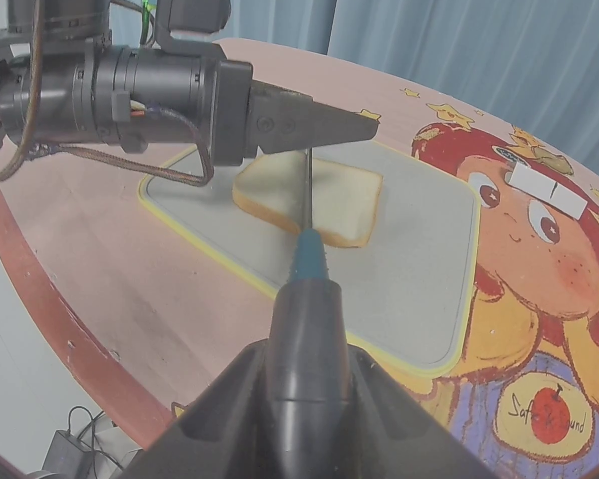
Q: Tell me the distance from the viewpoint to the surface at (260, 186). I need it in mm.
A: 186 mm or so.
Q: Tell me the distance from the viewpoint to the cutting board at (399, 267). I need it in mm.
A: 168 mm or so.
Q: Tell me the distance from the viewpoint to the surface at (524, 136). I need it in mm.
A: 354 mm or so.
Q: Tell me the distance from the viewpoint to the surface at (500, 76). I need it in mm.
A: 628 mm or so.
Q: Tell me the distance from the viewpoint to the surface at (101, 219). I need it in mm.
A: 169 mm or so.
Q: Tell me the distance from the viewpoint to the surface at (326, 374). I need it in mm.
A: 64 mm or so.
